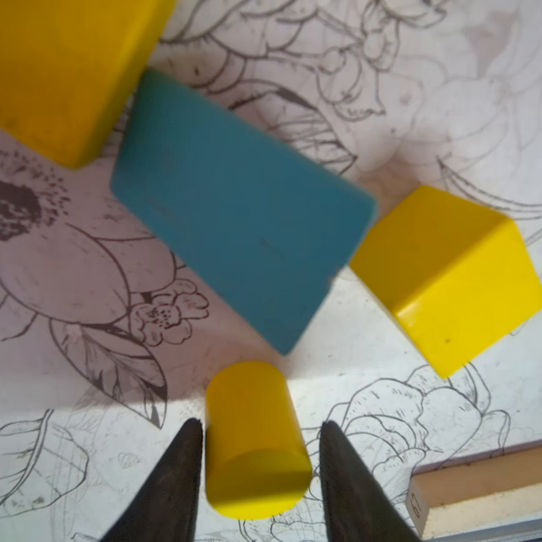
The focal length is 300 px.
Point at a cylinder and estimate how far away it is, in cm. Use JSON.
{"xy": [253, 446], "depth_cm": 7.8}
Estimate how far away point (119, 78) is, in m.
0.056
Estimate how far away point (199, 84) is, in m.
0.070
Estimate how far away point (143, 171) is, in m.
0.067
